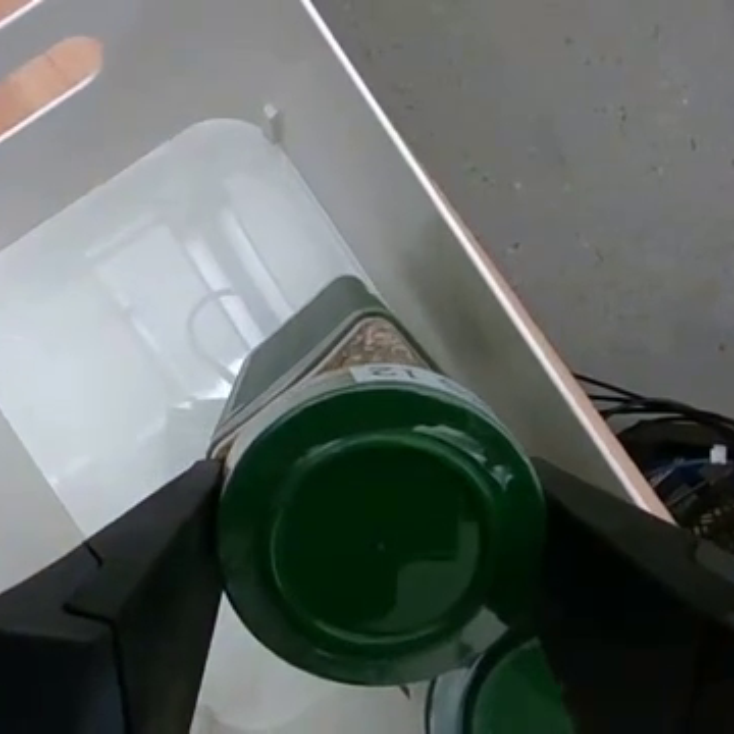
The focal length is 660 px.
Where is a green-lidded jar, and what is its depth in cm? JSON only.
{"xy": [380, 525], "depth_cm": 8.5}
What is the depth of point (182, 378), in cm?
21.4
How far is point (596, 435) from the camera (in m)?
0.136
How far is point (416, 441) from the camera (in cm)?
8.3
